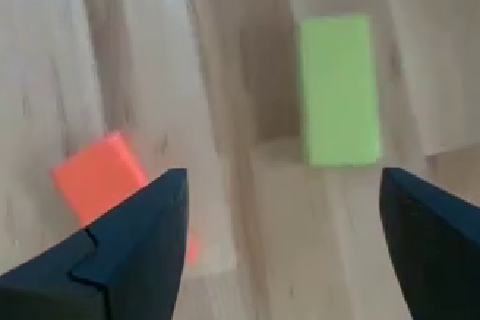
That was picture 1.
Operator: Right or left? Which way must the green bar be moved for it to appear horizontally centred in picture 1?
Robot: left
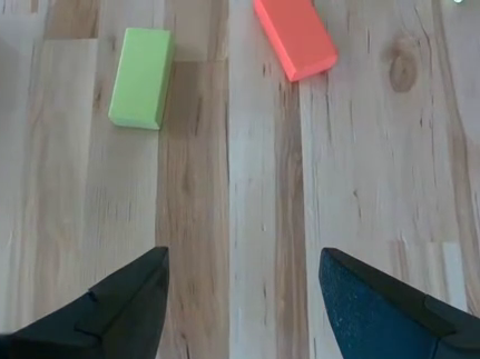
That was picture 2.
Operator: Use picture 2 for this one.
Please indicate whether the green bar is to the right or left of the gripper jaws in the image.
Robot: left
